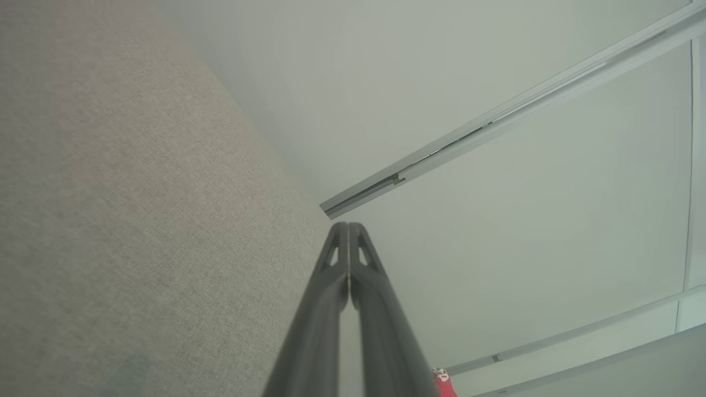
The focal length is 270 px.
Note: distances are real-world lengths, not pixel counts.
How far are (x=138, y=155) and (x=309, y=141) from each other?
478 mm

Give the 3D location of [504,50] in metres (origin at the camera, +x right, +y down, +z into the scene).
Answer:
(0.301, -0.276, 0.519)

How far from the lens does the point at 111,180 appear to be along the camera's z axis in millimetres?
173

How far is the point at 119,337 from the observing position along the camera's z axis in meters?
0.140

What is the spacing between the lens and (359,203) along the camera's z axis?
29.73 inches

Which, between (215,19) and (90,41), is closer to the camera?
(90,41)

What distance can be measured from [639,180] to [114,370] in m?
1.020

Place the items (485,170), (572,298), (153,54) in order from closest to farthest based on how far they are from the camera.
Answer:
1. (153,54)
2. (485,170)
3. (572,298)

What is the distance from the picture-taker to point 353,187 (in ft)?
2.394

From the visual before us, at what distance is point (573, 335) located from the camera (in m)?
1.008

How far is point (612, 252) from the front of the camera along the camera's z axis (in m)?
0.782

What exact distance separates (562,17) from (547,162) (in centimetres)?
32.1

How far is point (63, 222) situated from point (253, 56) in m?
0.532

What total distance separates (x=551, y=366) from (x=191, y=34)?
155.5 cm

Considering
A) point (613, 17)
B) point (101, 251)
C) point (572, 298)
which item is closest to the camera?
point (101, 251)

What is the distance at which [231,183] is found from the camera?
0.908 feet

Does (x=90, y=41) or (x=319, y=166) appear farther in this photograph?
(x=319, y=166)

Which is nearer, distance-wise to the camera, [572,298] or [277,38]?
[277,38]

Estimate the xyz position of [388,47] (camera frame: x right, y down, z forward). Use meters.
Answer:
(0.075, -0.287, 0.536)

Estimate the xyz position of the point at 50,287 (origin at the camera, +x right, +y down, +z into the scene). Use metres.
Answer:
(-0.145, 0.046, 0.124)

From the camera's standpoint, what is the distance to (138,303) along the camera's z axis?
0.155 metres

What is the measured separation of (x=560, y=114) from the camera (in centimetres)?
59.5

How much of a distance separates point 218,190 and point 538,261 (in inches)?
36.83
